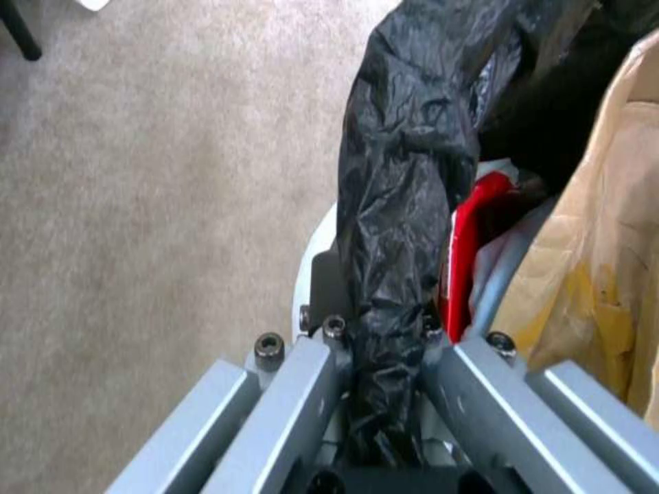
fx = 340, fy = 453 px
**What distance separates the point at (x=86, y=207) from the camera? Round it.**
About 50cm.

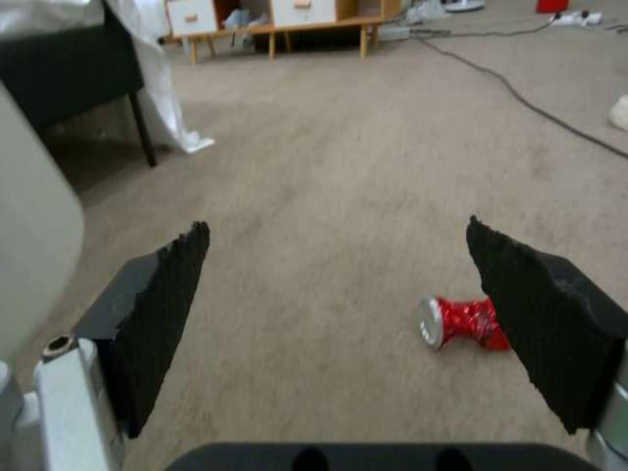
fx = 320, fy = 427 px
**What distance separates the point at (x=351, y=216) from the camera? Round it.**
About 70cm.

